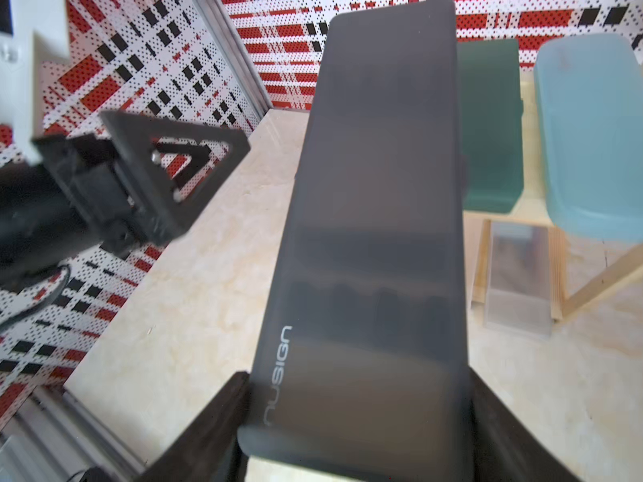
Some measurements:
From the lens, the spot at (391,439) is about 7.7 cm away.
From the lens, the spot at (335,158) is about 11.7 cm away.
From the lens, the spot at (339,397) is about 8.4 cm away.
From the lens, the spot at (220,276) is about 55.2 cm away.
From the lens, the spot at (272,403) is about 8.8 cm away.
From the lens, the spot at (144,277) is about 61.4 cm away.
